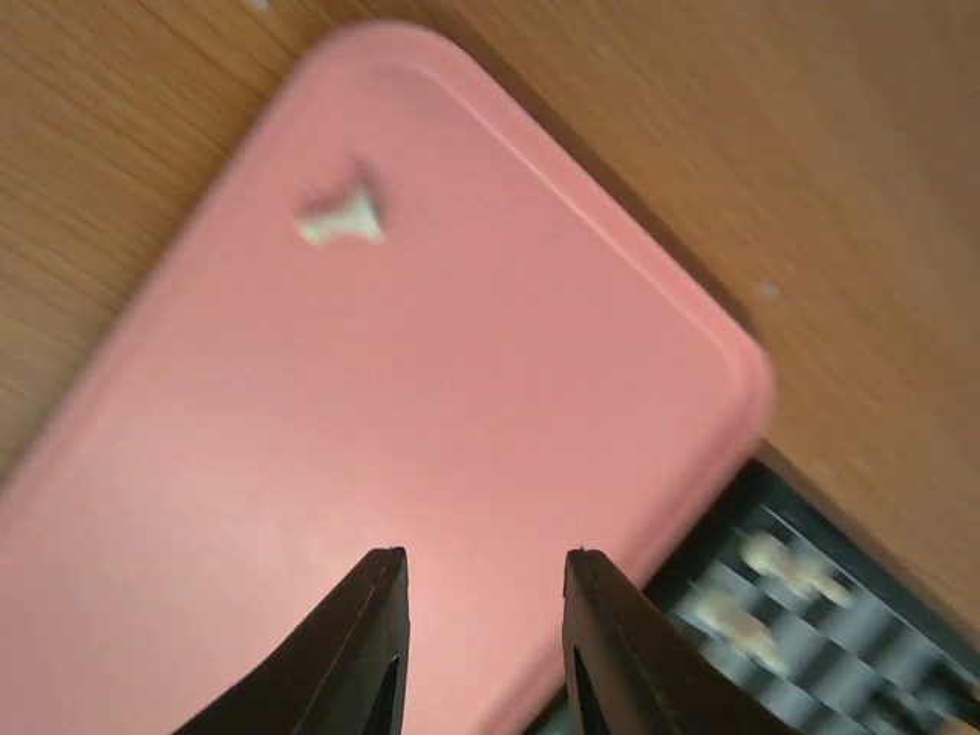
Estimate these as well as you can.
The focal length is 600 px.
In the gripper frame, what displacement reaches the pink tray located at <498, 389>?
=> Right by 4 mm / down by 29 mm / forward by 129 mm
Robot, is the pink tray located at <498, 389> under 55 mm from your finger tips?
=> No
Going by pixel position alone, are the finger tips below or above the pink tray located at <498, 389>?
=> Below
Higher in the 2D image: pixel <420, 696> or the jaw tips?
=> The jaw tips
